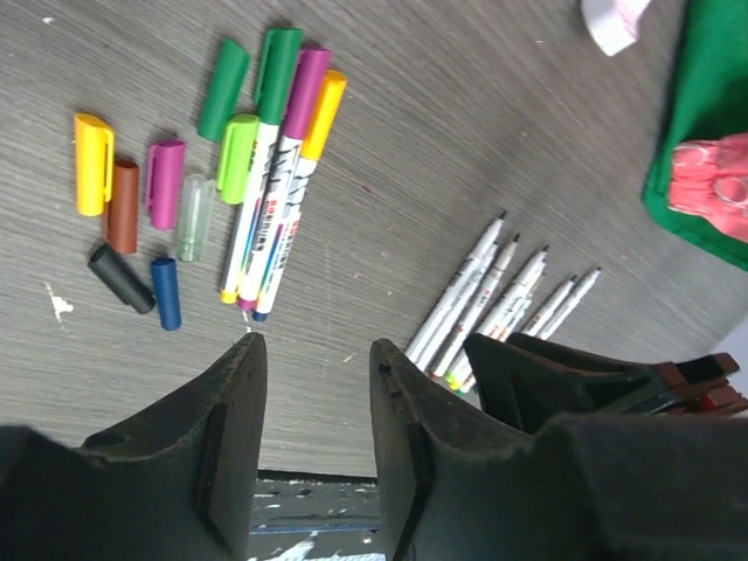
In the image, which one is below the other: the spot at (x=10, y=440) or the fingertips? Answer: The spot at (x=10, y=440).
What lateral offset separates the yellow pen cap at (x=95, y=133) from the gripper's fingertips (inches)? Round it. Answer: Left 3 in.
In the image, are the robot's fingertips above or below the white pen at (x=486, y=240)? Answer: Below.
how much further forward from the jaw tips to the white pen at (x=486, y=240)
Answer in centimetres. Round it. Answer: 16 cm.
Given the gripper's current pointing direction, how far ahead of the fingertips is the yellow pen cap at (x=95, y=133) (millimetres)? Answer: 91 mm.
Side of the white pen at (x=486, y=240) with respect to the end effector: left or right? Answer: Right.
